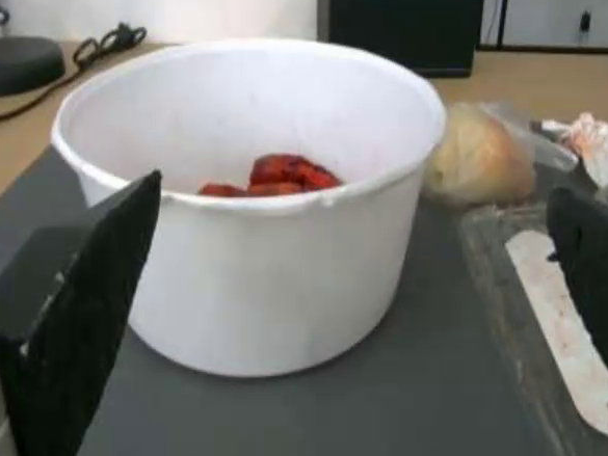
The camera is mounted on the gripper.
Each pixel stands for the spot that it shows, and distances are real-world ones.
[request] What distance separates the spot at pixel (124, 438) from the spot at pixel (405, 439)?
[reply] It comes to 14.0 centimeters.
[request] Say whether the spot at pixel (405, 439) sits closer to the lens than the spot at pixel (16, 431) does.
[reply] Nope
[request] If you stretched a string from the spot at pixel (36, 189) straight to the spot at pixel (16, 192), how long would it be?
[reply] About 1.6 centimeters.
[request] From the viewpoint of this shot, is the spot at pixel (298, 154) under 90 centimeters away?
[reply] Yep
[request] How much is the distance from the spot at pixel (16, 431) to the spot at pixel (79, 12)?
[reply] It comes to 82.6 centimeters.
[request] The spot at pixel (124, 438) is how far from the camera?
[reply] The depth is 25.2 centimeters.
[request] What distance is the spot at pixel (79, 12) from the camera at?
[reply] Around 78.9 centimeters.
